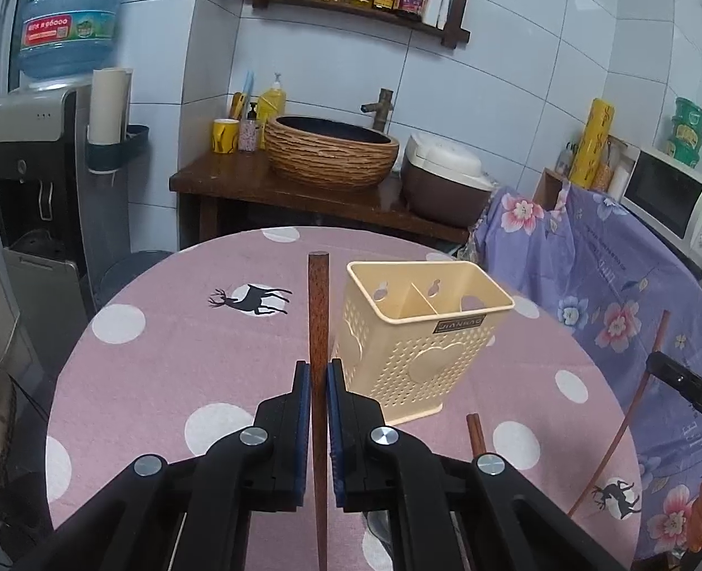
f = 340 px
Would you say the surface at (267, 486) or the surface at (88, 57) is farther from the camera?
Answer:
The surface at (88, 57).
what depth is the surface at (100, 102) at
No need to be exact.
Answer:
48 centimeters.
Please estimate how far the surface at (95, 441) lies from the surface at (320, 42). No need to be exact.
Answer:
123 centimeters.
